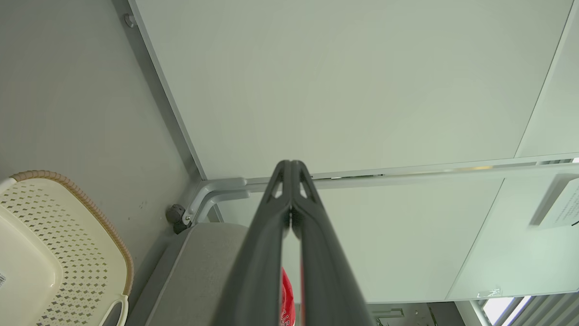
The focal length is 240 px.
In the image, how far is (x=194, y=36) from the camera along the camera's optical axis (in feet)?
2.094

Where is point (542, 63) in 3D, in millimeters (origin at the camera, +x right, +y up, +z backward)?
(720, 280, -635)

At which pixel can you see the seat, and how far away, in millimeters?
[197,278], 605 millimeters

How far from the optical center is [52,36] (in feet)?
1.479

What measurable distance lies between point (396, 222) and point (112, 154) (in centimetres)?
107.3

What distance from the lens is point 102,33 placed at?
576 mm

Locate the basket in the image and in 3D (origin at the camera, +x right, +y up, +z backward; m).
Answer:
[71, 250], at (-0.415, -0.167, -0.428)

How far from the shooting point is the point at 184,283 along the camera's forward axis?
597 millimetres

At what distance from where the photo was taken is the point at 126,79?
0.652 meters

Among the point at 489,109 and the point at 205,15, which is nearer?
the point at 205,15

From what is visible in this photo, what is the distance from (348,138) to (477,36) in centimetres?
44.2

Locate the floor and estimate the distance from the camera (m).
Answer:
[47, 85], 0.442 m

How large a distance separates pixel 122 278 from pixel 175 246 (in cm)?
27.3

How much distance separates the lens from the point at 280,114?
0.770 metres

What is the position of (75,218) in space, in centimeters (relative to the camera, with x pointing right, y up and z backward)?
(-36.3, -9.6, -38.4)

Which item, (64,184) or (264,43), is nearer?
(64,184)

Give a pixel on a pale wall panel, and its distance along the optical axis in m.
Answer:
(360, 76), 0.688 m

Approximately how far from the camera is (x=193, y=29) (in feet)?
2.056

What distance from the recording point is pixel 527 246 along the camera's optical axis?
3.668 feet

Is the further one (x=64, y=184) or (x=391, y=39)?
(x=391, y=39)

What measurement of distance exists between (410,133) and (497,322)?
141.25 inches
